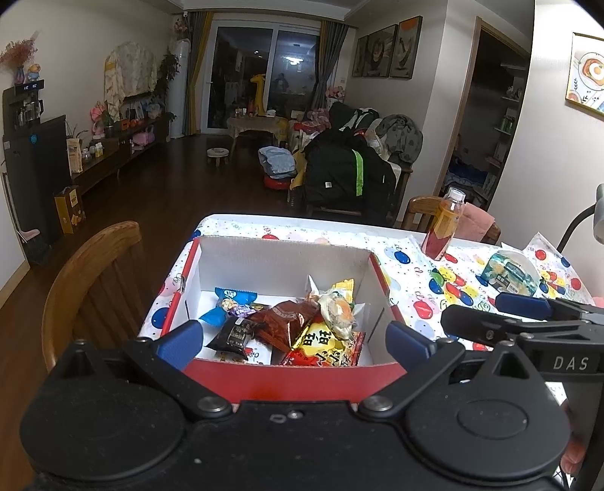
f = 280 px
What's the depth of the balloon-print tablecloth at pixel [427, 287] in this frame? No need to be exact.
Approx. 0.57 metres

What's the range from the camera to the red box at pixel [291, 382]? No need to be exact.
Approx. 0.26 metres

distance from camera to the spot at [383, 280]? No need to be exact.
Approx. 0.39 metres

Is the wooden chair at pixel [91, 280] further away from the camera than the bottle at pixel [444, 227]? Write 1 for yes and 0 for no.
0

Guess how far the spot at [158, 459] is from the lens. No need to be exact.
Approx. 0.04 metres

Looking at this photo, what's the depth of the spot at [445, 101]? No need to be exact.
Approx. 1.81 metres

Of the spot at [305, 269] and the spot at [333, 94], which sits deeper in the scene?
The spot at [333, 94]

